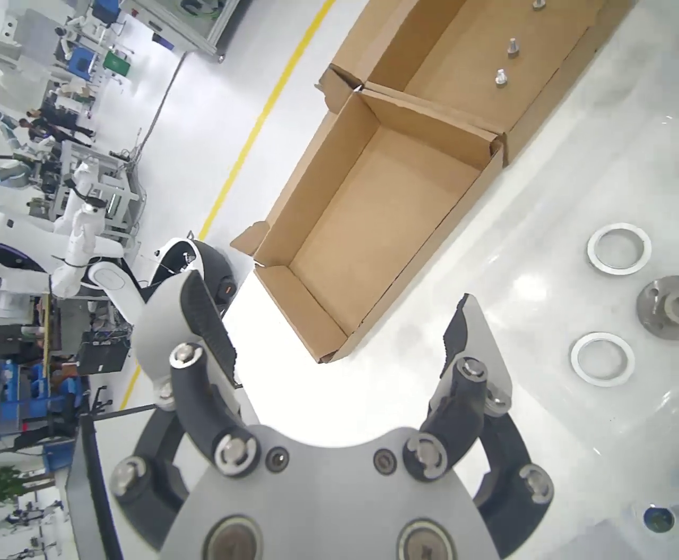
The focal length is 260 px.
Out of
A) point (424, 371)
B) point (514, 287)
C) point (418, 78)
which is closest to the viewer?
point (514, 287)

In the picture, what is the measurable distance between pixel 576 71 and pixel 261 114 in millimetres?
2016

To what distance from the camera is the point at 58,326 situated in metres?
3.007

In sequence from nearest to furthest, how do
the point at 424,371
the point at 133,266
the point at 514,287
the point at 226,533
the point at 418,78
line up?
1. the point at 226,533
2. the point at 514,287
3. the point at 424,371
4. the point at 418,78
5. the point at 133,266

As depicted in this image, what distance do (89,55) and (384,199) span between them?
7.267 metres

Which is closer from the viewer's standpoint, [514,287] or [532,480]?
[532,480]

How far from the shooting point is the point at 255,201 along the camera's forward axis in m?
1.754

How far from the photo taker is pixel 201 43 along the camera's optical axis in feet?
6.869

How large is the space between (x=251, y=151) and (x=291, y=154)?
440mm

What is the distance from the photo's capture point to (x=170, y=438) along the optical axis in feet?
0.245

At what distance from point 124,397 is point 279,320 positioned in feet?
12.291

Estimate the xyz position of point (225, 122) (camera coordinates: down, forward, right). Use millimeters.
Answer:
(-1364, 2086, -893)

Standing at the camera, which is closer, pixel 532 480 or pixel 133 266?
pixel 532 480

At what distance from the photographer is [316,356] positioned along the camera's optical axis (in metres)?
0.336

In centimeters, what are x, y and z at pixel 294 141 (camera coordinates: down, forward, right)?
(-89.3, 157.7, -22.7)

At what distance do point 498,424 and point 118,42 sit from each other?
735.0cm

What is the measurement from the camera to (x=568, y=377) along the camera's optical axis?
0.769 ft

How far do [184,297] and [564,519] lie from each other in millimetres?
391

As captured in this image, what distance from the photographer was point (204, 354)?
3.14 inches

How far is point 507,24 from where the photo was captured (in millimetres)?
293

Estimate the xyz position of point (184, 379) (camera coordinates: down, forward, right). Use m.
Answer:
(0.028, 0.073, -0.043)

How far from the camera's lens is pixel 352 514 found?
0.166 feet

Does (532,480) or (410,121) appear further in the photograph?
(410,121)
